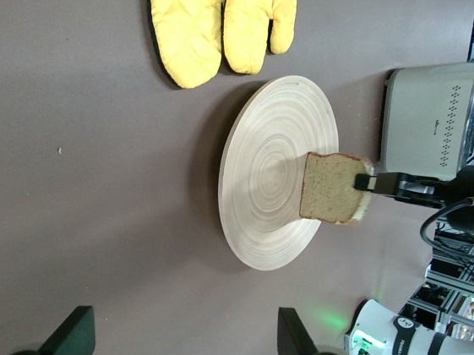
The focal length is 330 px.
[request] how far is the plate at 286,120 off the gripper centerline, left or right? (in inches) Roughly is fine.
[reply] Looks like 5 inches to the right.
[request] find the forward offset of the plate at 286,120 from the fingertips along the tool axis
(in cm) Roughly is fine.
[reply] Estimated 36 centimeters.
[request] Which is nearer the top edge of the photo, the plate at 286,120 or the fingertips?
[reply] The plate at 286,120 is nearer the top of the photo than the fingertips.
